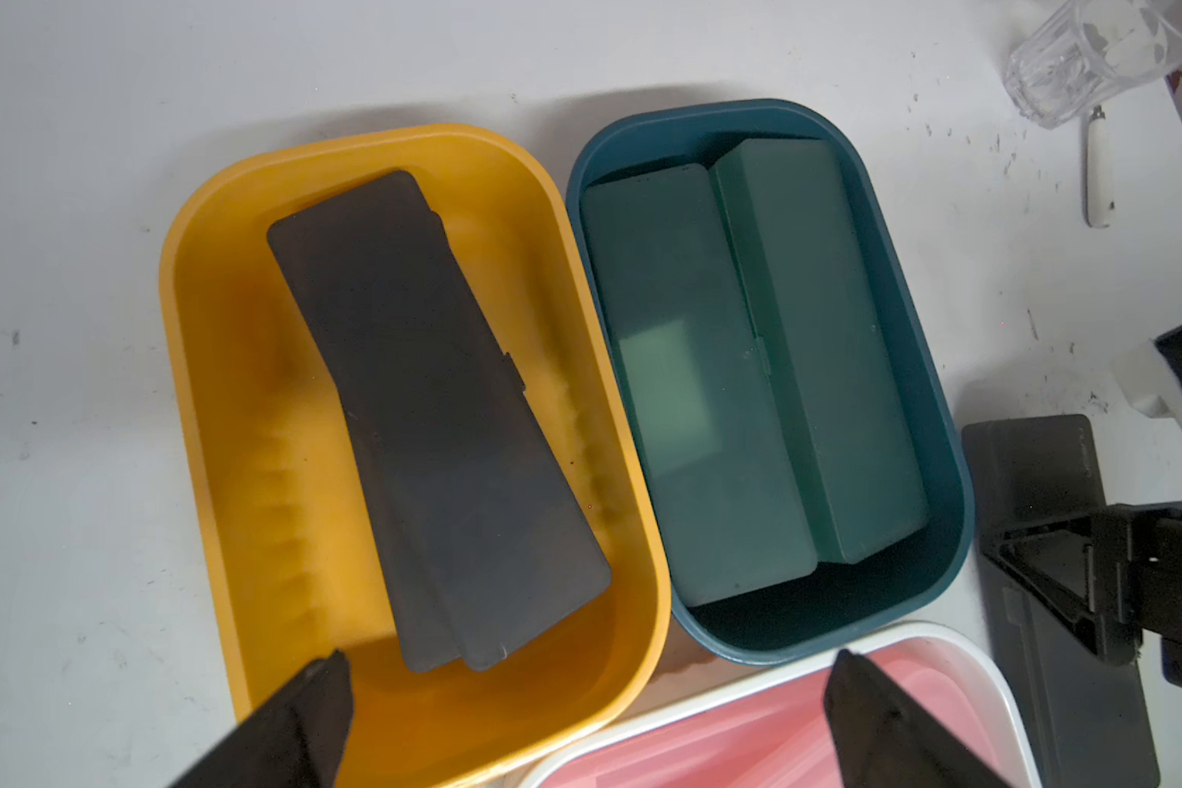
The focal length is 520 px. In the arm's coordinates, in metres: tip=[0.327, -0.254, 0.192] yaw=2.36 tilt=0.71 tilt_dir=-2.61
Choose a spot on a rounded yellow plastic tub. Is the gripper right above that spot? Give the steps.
Rounded yellow plastic tub: pixel (213, 413)
Going straight down, the gripper lands at: (529, 584)
Gap right in the picture ≈ -0.123 m
Gap up in the picture ≈ 0.063 m
Picture right, in the arm's axes = (cos(yaw), sin(yaw)) = (cos(2.36), sin(2.36)) = (-0.710, 0.704)
Picture up, in the arm's axes = (-sin(yaw), cos(yaw)) = (-0.704, -0.710)
Move = gap right · picture right + gap up · picture up = -0.123 · (-0.710, 0.704) + 0.063 · (-0.704, -0.710) = (0.043, -0.131) m
Target = tip + move = (0.327, -0.254) + (0.043, -0.131) = (0.370, -0.385) m
Distance to move = √(0.043² + (-0.131)²) = 0.138 m
Lined up (within 0.02 m)? 0.138 ≥ 0.02, so no
